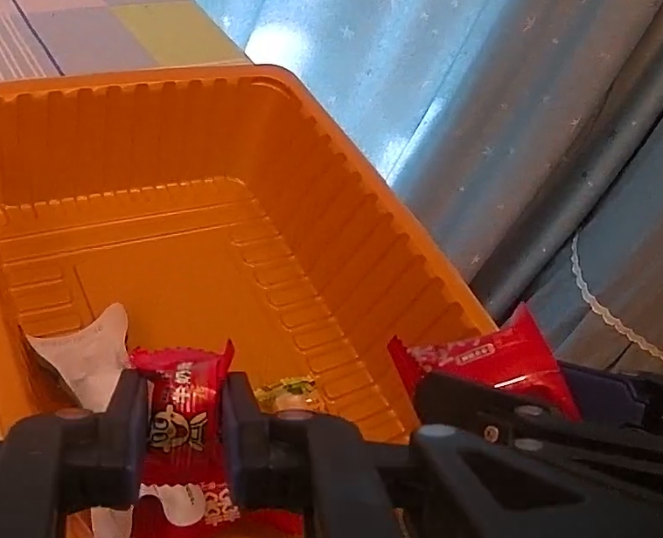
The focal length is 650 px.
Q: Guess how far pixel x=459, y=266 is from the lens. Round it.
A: Pixel x=459, y=266 sits about 141 centimetres away.
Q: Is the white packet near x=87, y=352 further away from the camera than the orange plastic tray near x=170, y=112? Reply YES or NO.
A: NO
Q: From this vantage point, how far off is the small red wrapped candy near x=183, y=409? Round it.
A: Its depth is about 13 centimetres.
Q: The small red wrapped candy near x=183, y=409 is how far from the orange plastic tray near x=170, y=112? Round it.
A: roughly 25 centimetres
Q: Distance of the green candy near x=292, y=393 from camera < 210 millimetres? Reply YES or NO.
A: NO
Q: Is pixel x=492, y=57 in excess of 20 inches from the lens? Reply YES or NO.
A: YES
